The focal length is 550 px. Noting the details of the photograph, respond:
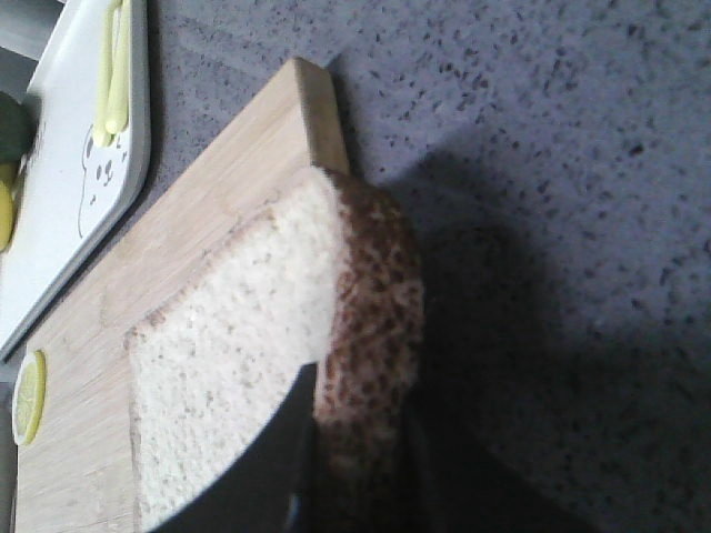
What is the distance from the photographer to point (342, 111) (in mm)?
188

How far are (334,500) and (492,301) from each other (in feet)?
0.22

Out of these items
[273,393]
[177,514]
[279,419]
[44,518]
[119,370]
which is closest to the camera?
[177,514]

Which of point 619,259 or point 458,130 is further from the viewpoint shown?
point 458,130

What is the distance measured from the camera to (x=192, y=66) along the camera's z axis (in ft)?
0.96

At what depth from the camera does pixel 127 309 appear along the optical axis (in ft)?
0.85

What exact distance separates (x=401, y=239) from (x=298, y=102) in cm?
9.8

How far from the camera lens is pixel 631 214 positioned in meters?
0.11

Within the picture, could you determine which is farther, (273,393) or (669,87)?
(273,393)

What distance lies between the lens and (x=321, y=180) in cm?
11.5

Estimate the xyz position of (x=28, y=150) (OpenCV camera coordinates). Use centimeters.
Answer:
(-32.4, -10.3, 55.3)

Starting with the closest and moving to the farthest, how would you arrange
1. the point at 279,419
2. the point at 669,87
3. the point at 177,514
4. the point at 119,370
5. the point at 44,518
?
the point at 177,514, the point at 279,419, the point at 669,87, the point at 119,370, the point at 44,518

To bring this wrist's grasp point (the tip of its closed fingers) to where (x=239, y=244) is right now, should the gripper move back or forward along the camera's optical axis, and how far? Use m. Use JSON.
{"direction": "forward", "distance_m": 0.039}

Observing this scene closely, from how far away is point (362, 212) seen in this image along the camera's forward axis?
9.8 cm

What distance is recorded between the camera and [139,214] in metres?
0.31

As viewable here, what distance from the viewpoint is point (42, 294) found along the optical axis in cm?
39.3

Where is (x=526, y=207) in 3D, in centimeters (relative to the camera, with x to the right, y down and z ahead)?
(4.1, -1.1, 12.9)

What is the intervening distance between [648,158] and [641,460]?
0.06m

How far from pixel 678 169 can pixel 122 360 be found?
0.759 ft

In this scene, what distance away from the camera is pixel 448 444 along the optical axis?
0.08 m

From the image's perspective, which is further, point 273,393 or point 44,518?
point 44,518

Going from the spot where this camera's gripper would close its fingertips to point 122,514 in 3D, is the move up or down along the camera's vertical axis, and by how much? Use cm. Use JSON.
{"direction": "down", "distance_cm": 7.4}

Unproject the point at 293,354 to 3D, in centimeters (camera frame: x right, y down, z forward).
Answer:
(-1.4, 2.4, 12.9)

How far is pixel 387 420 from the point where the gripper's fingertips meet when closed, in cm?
3.1

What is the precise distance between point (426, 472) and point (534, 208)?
0.07 m

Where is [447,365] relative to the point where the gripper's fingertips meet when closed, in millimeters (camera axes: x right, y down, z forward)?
(21, -4, 21)
